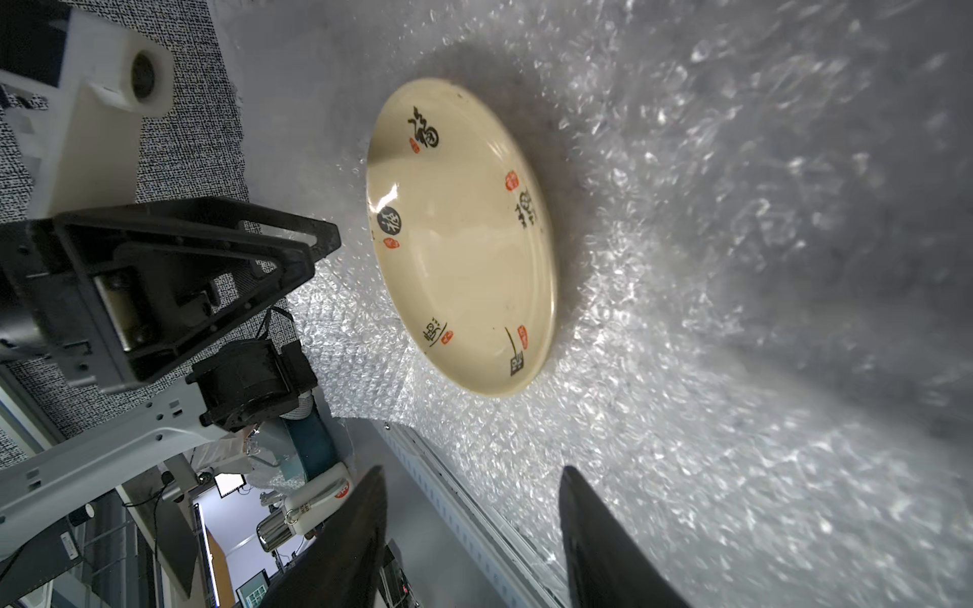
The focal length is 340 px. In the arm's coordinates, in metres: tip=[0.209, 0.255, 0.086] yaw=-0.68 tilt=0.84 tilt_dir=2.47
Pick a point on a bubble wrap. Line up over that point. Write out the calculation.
Bubble wrap: pixel (684, 368)
Spot straight below the gripper: (616, 366)
Error right in the picture ≈ 0.023 m
Error up in the picture ≈ 0.012 m
Picture right, in the arm's axes = (cos(yaw), sin(yaw)) = (cos(-0.68), sin(-0.68)) = (0.778, -0.629)
Picture up, in the arm's axes = (-sin(yaw), cos(yaw)) = (0.629, 0.778)
Move = error right · picture right + error up · picture up = 0.023 · (0.778, -0.629) + 0.012 · (0.629, 0.778) = (0.025, -0.005) m
Target = tip + move = (0.209, 0.255) + (0.025, -0.005) = (0.234, 0.250) m
Distance to move = √(0.025² + (-0.005)²) = 0.025 m
Already lined up (within 0.02 m)? 0.025 ≥ 0.02, so no
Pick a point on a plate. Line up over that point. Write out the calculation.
Plate: pixel (463, 237)
Spot straight below the gripper: (616, 366)
Error right in the picture ≈ -0.089 m
Error up in the picture ≈ 0.031 m
Picture right, in the arm's axes = (cos(yaw), sin(yaw)) = (cos(-0.68), sin(-0.68)) = (0.778, -0.629)
Picture up, in the arm's axes = (-sin(yaw), cos(yaw)) = (0.629, 0.778)
Move = error right · picture right + error up · picture up = -0.089 · (0.778, -0.629) + 0.031 · (0.629, 0.778) = (-0.050, 0.080) m
Target = tip + move = (0.209, 0.255) + (-0.050, 0.080) = (0.159, 0.335) m
Distance to move = √((-0.050)² + 0.080²) = 0.094 m
Already lined up (within 0.02 m)? 0.094 ≥ 0.02, so no
